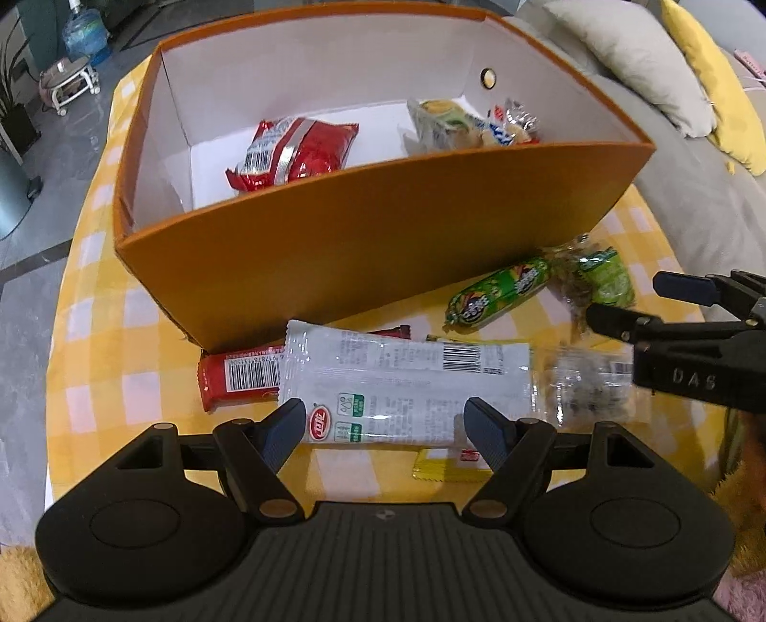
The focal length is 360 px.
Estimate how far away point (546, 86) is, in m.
0.226
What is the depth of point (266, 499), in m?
0.062
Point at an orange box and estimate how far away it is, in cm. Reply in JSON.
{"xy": [392, 227], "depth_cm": 14.7}
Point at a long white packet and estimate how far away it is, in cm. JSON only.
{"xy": [363, 387], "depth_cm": 17.2}
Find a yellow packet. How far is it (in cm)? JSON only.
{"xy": [443, 463], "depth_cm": 17.9}
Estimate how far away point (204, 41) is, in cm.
17.9
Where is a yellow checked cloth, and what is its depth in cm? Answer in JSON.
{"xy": [123, 368], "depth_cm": 17.8}
